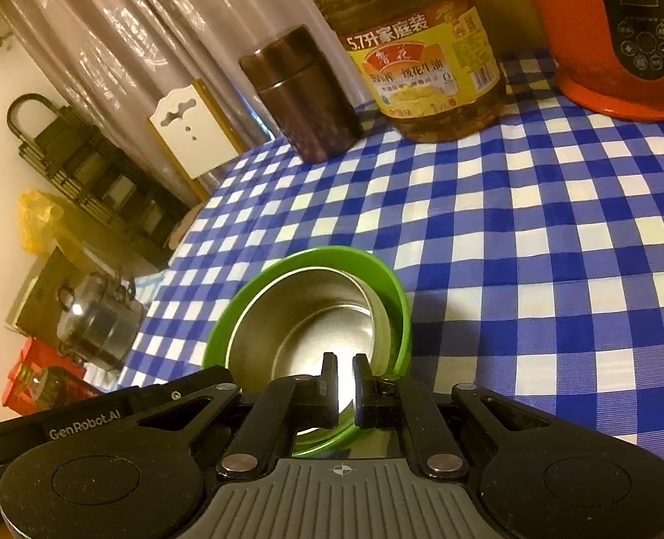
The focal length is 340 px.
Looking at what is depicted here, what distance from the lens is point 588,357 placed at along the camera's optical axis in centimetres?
17.1

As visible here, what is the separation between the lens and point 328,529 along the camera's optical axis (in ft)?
0.135

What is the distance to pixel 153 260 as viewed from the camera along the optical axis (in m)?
1.972

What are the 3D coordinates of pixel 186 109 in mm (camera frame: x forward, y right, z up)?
(1246, -601, 661)

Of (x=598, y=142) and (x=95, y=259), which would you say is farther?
(x=95, y=259)

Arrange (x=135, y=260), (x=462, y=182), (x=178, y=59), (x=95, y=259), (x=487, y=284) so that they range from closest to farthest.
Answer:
(x=487, y=284)
(x=462, y=182)
(x=178, y=59)
(x=95, y=259)
(x=135, y=260)

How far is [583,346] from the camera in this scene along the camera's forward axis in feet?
0.583

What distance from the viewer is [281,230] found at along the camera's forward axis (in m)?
0.435

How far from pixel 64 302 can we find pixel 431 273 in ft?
3.424

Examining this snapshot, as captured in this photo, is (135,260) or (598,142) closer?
(598,142)

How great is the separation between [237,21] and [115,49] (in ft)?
2.337

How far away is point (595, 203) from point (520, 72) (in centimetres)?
28.9

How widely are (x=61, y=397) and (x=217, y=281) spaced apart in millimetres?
661

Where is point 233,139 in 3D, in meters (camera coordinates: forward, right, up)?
(1.310, -0.398, 0.527)

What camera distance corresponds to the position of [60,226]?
142.6cm

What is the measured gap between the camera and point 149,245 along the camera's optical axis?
2.006m

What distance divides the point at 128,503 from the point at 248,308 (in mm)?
211

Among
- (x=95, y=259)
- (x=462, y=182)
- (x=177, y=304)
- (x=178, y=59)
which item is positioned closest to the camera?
(x=462, y=182)

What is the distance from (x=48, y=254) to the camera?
118.2cm

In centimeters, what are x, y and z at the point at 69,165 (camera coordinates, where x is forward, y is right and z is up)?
(161.1, -159.6, 64.0)

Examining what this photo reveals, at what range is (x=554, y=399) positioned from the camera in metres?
0.170

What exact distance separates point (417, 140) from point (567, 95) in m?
0.208

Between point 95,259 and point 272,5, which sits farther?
point 95,259
